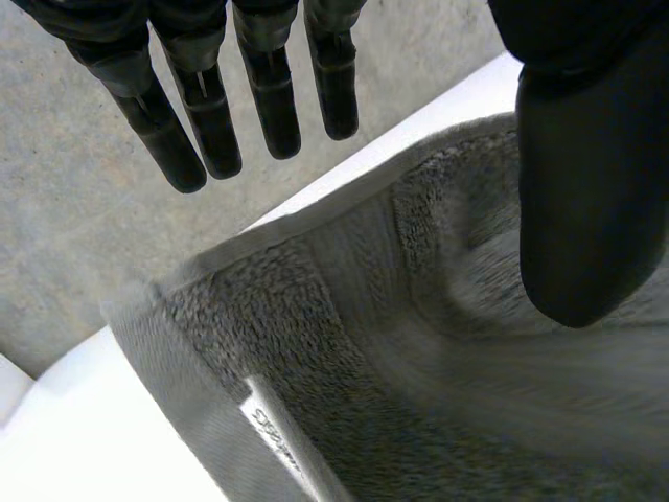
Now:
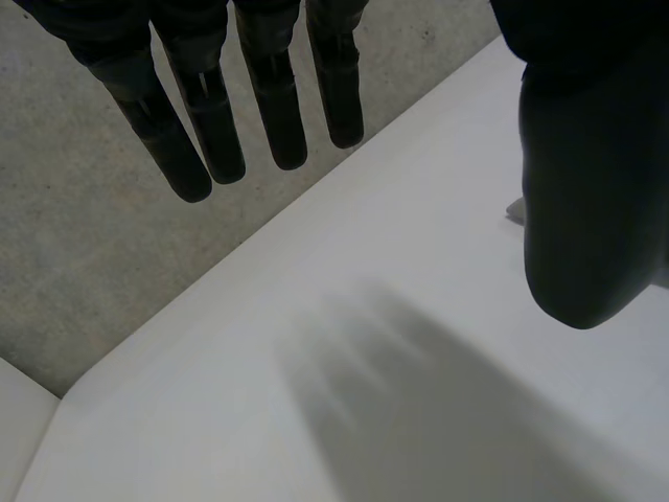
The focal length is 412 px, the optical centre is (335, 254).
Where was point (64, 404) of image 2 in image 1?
[37, 386]
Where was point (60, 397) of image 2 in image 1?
[34, 379]
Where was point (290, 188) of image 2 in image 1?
[298, 175]
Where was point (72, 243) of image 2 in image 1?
[58, 214]
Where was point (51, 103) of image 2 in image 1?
[42, 57]
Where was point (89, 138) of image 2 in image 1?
[82, 101]
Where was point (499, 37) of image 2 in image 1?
hidden
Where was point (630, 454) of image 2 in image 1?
out of view
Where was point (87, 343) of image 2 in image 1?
[68, 323]
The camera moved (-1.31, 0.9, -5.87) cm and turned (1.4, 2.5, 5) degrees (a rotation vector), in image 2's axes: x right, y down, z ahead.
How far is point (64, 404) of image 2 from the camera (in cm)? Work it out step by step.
Match in image 1: (37, 386)
Lens distortion: small
Corrected for the turn = (37, 386) rotated by (-1.4, -2.5, -5) degrees = (20, 429)
Disparity in x = 20 - 64 = -44 px
Pixels from centre = 20 - 335 = -315 px
Depth = (focal length · move right - pixels from centre · move ahead) / disparity = (412 · (-1.31) - (-315) · (-5.87)) / (-44) = (-539.72 - 1849.05) / (-44) = -2388.77 / (-44) = 54.3 cm
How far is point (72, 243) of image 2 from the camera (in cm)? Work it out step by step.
Match in image 1: (58, 214)
Lens distortion: small
Corrected for the turn = (58, 214) rotated by (-1.4, -2.5, -5) degrees = (29, 249)
Disparity in x = 29 - 72 = -43 px
Pixels from centre = 29 - 335 = -306 px
Depth = (focal length · move right - pixels from centre · move ahead) / disparity = (412 · (-1.31) - (-306) · (-5.87)) / (-43) = (-539.72 - 1796.22) / (-43) = -2335.94 / (-43) = 54.3 cm
